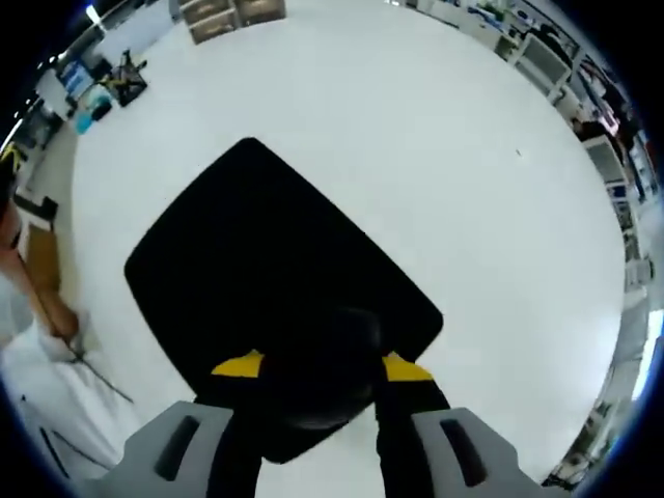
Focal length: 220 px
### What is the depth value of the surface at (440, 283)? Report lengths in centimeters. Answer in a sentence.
The camera is 16.6 centimetres from the surface at (440, 283).

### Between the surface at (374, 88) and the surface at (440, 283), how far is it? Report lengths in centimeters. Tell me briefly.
Best guess: 23.8 centimetres.

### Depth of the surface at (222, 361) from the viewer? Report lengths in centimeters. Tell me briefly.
About 15.2 centimetres.

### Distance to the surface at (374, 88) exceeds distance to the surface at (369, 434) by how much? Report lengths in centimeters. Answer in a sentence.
That's about 6.9 centimetres.

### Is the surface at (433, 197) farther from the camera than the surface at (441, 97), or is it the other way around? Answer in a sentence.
I'd go with the surface at (441, 97).

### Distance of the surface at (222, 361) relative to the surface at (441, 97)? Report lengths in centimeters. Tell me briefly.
About 39.6 centimetres apart.

